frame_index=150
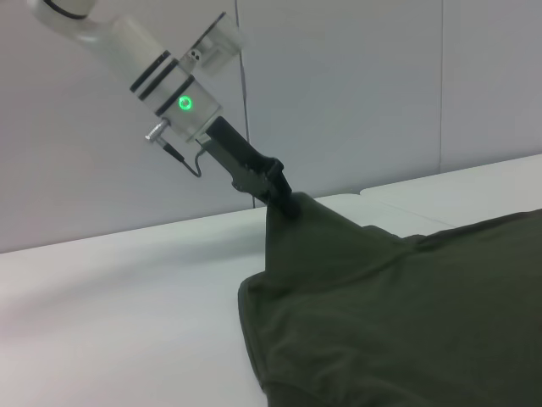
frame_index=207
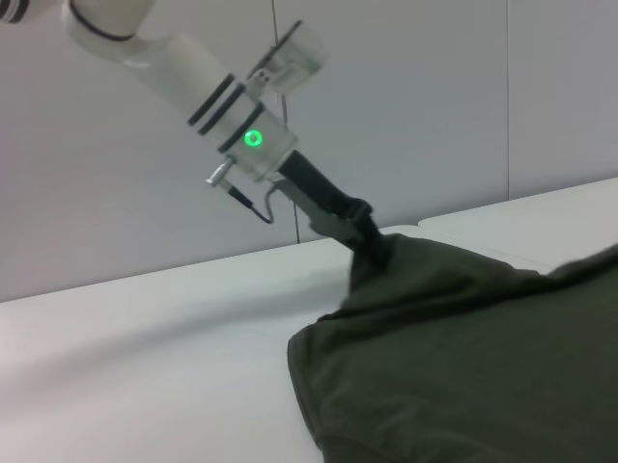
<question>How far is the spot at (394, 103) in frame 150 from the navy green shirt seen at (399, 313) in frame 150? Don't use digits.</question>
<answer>five hundred fifty millimetres</answer>
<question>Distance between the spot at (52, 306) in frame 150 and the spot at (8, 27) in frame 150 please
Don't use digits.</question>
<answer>three hundred sixty-seven millimetres</answer>
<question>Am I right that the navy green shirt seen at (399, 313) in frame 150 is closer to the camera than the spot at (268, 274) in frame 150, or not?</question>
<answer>yep</answer>
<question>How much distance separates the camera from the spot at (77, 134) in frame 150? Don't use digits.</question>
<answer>seven hundred twenty-one millimetres</answer>
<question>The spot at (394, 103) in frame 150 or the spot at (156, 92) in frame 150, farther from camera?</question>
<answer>the spot at (394, 103) in frame 150</answer>
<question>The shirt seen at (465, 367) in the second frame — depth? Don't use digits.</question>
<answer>four hundred thirty-eight millimetres</answer>
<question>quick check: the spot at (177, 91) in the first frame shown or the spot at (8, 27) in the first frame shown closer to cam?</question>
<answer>the spot at (177, 91) in the first frame shown</answer>
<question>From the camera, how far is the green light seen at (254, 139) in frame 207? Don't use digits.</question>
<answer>five hundred sixty-six millimetres</answer>
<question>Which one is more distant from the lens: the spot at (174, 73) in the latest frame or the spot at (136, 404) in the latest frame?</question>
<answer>the spot at (174, 73) in the latest frame</answer>
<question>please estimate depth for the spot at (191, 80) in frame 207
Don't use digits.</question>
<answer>five hundred thirty-seven millimetres</answer>
